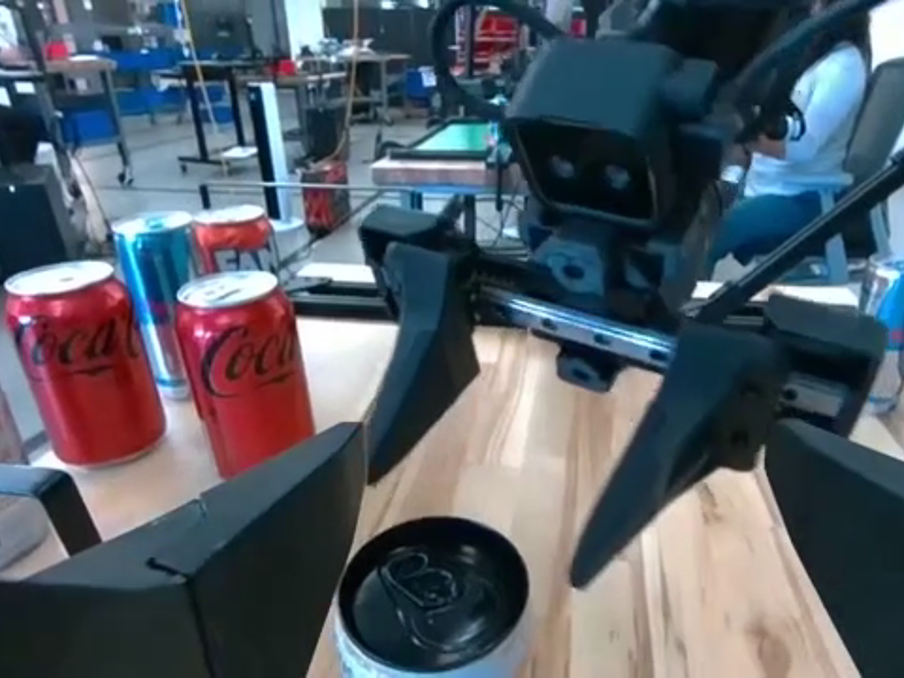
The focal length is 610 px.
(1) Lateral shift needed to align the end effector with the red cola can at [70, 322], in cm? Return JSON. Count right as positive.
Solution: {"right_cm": -26.7}
